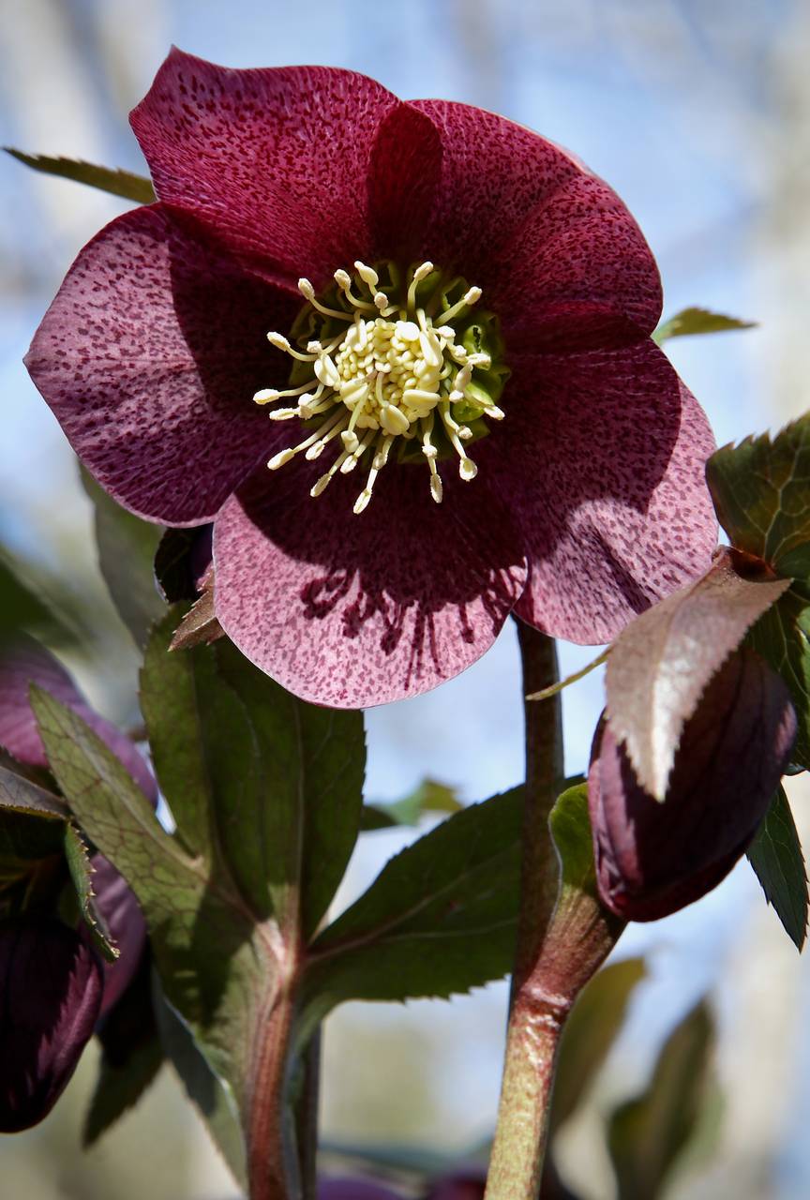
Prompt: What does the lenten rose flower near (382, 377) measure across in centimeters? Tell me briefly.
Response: 7.2 cm wide.

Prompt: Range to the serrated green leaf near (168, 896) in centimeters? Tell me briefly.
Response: I'd estimate 21.3 cm.

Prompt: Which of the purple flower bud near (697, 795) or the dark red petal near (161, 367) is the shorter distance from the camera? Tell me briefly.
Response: The purple flower bud sits closer.

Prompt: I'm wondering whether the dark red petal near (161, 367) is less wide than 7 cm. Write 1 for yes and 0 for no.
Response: 1

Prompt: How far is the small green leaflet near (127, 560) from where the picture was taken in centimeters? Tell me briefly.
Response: 23.9 cm from the camera.

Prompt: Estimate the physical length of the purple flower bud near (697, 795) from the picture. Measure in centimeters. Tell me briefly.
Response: 2.4 cm or so.

